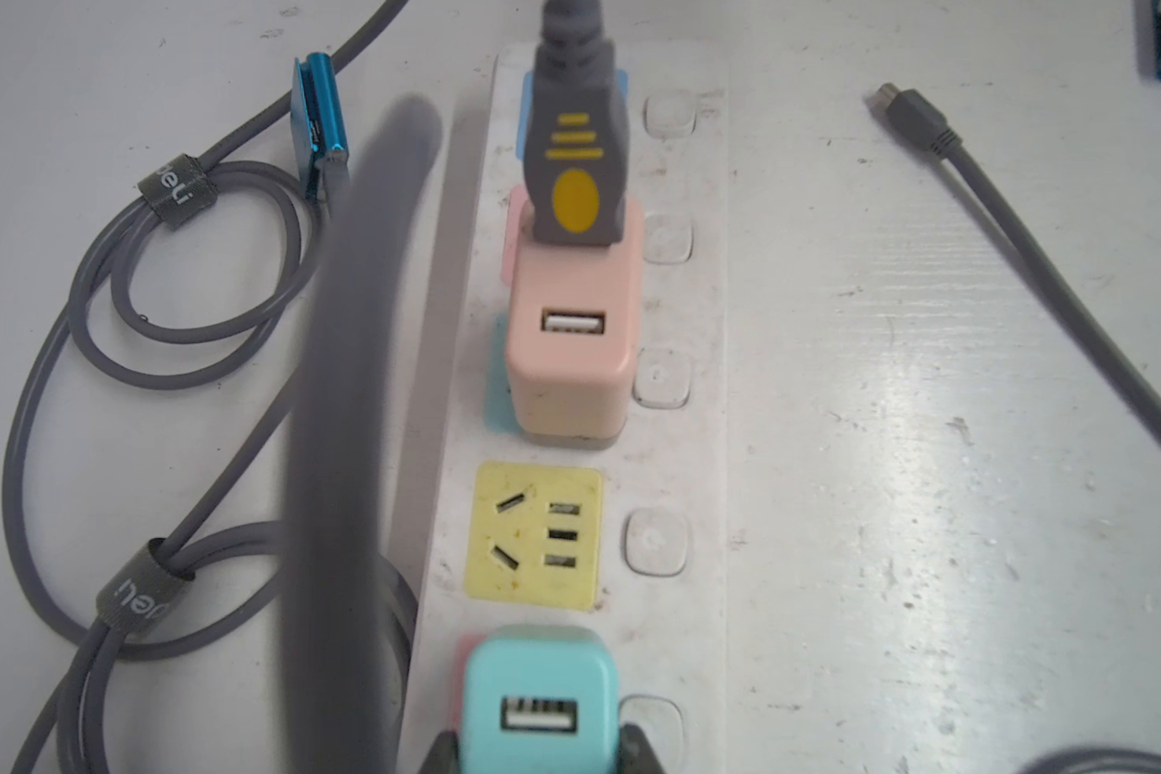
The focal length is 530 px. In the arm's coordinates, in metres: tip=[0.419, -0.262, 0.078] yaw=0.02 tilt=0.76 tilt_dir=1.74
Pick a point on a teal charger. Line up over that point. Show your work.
Teal charger: at (521, 742)
Where the gripper would land: (546, 688)
Gap right in the picture ~ 0.003 m
Gap up in the picture ~ 0.003 m
Picture right, in the arm's axes = (cos(yaw), sin(yaw)) = (cos(0.02), sin(0.02)) = (1.000, 0.020)
Picture up, in the arm's axes = (-sin(yaw), cos(yaw)) = (-0.020, 1.000)
Move = gap right * picture right + gap up * picture up = 0.003 * (1.000, 0.020) + 0.003 * (-0.020, 1.000) = (0.003, 0.003) m
Goal = tip + move = (0.419, -0.262) + (0.003, 0.003) = (0.422, -0.259) m
Distance to move = sqrt(0.003**2 + 0.003**2) = 0.004 m
Lined up before moving (within 0.02 m)? 0.004 < 0.02, so yes
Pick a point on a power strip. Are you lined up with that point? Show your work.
Power strip: at (657, 617)
Where the gripper would land: (546, 688)
Gap right in the picture ~ 0.030 m
Gap up in the picture ~ 0.019 m
Picture right, in the arm's axes = (cos(yaw), sin(yaw)) = (cos(0.02), sin(0.02)) = (1.000, 0.020)
Picture up, in the arm's axes = (-sin(yaw), cos(yaw)) = (-0.020, 1.000)
Move = gap right * picture right + gap up * picture up = 0.030 * (1.000, 0.020) + 0.019 * (-0.020, 1.000) = (0.030, 0.020) m
Goal = tip + move = (0.419, -0.262) + (0.030, 0.020) = (0.449, -0.242) m
Distance to move = sqrt(0.030**2 + 0.020**2) = 0.036 m
Lined up (within 0.02 m)? 0.036 >= 0.02, so no
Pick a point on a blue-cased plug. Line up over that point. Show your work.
Blue-cased plug: at (317, 123)
Where the gripper would land: (546, 688)
Gap right in the picture ~ -0.074 m
Gap up in the picture ~ 0.178 m
Picture right, in the arm's axes = (cos(yaw), sin(yaw)) = (cos(0.02), sin(0.02)) = (1.000, 0.020)
Picture up, in the arm's axes = (-sin(yaw), cos(yaw)) = (-0.020, 1.000)
Move = gap right * picture right + gap up * picture up = -0.074 * (1.000, 0.020) + 0.178 * (-0.020, 1.000) = (-0.078, 0.177) m
Goal = tip + move = (0.419, -0.262) + (-0.078, 0.177) = (0.341, -0.085) m
Distance to move = sqrt((-0.078)**2 + 0.177**2) = 0.193 m
Lined up before moving (within 0.02 m)? 0.193 >= 0.02, so no
